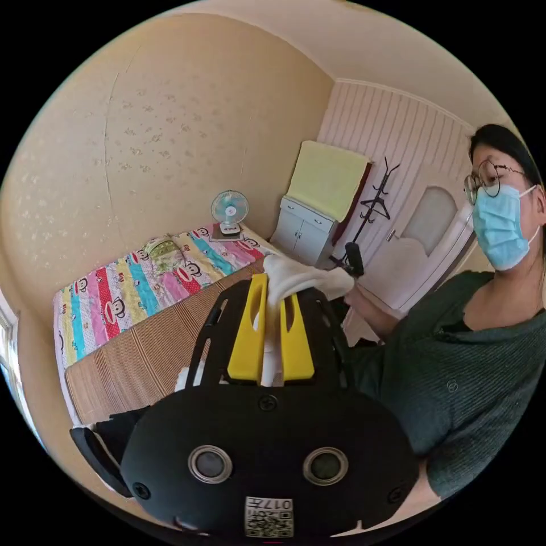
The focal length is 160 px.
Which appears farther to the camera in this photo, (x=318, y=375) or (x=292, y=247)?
(x=292, y=247)

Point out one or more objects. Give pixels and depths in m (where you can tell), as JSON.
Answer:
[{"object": "bed", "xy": [142, 351], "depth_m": 0.694}, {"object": "white long sleeve", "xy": [297, 278]}]

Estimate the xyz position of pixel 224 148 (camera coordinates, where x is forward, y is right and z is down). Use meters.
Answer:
(1.236, -0.494, -1.279)

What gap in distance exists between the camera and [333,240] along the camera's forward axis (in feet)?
8.093

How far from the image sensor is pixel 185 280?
115.3cm

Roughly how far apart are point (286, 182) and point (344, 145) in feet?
3.499

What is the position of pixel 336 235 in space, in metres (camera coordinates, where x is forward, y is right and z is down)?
(2.420, 1.004, -0.687)

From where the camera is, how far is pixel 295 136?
1674 millimetres

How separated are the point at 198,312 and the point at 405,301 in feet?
9.831

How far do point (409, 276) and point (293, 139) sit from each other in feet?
8.633

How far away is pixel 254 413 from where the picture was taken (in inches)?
1.69

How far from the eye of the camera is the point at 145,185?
3.125ft

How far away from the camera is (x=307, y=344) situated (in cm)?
7.3

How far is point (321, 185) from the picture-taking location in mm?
1984

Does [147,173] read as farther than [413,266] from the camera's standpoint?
No

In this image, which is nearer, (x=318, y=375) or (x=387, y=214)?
(x=318, y=375)

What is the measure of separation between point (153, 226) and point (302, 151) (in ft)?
7.020

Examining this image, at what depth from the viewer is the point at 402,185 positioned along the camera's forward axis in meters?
1.518
